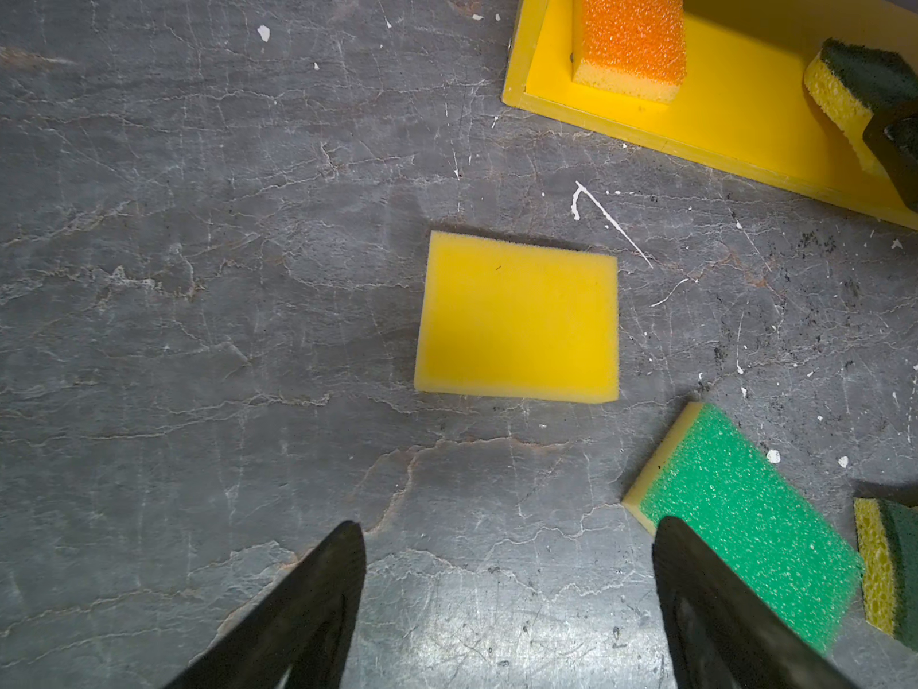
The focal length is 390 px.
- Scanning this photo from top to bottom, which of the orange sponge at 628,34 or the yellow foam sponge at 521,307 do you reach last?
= the yellow foam sponge
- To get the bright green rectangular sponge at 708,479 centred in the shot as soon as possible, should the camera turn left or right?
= right
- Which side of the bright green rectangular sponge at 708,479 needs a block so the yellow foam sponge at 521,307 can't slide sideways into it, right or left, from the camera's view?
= left
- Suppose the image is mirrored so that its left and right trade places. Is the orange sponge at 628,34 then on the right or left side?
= left
